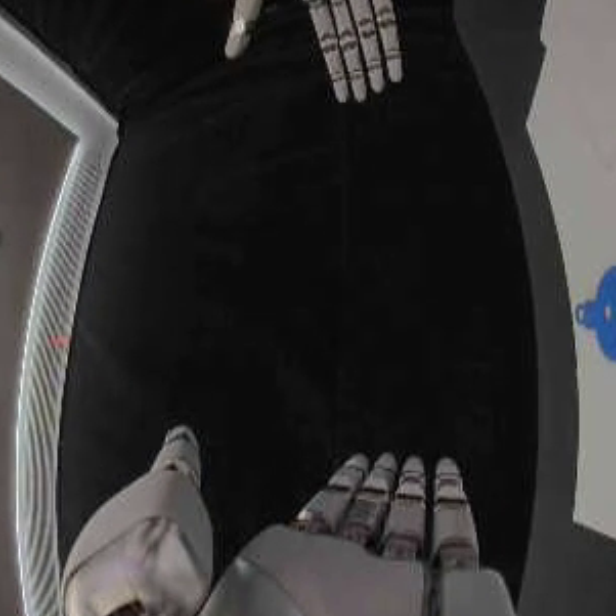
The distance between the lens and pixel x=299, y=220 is 89.1 centimeters.
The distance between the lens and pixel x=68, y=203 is 114.3 centimeters.
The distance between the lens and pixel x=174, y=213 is 109.1 centimeters.
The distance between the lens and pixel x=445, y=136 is 82.2 centimeters.
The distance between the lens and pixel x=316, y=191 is 90.1 centimeters.
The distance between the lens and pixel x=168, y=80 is 136.6 centimeters.
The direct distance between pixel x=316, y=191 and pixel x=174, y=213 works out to 62.0 centimeters.
